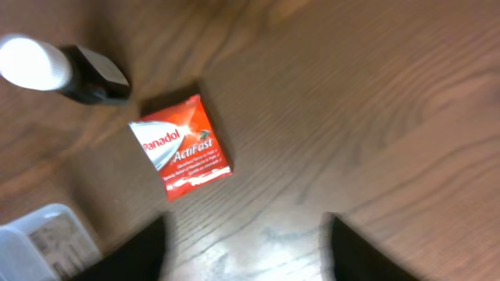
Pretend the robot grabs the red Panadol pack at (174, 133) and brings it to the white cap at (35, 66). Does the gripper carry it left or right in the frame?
Left
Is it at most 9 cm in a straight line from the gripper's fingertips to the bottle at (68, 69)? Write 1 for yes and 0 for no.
0
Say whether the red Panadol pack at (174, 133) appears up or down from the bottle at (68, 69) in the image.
Down
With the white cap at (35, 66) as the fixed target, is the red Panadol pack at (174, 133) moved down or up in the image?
Up
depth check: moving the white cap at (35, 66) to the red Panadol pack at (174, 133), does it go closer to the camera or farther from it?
Farther
